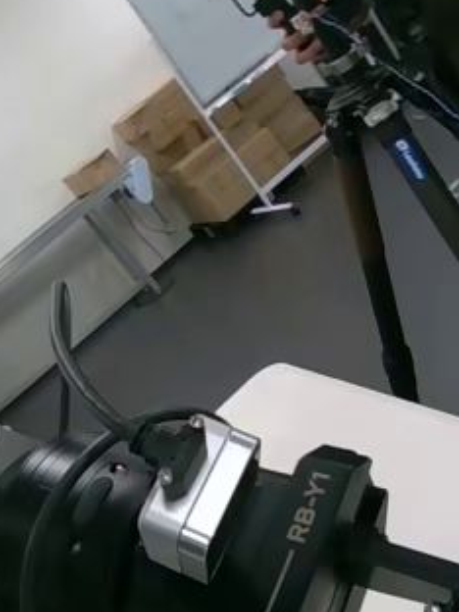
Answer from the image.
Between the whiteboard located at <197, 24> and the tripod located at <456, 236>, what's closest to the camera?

tripod

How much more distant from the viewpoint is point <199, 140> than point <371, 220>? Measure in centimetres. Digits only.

440

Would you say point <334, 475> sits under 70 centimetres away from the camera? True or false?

True.

